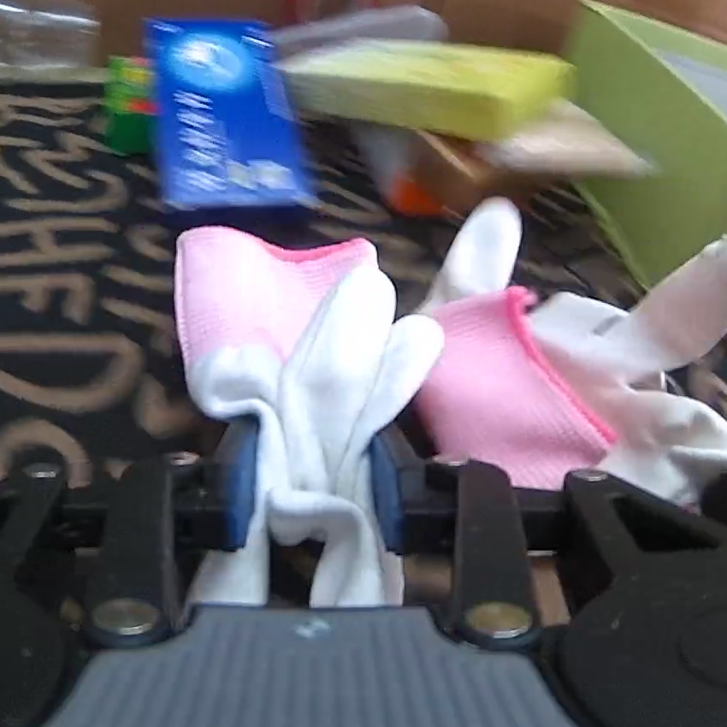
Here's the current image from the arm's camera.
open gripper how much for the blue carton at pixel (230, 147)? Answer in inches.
2.1 in
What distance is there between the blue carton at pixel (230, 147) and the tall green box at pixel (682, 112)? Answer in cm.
19.8 cm
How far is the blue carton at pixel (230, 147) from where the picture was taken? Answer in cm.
24.2 cm
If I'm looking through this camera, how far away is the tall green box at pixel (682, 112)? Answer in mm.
244 mm
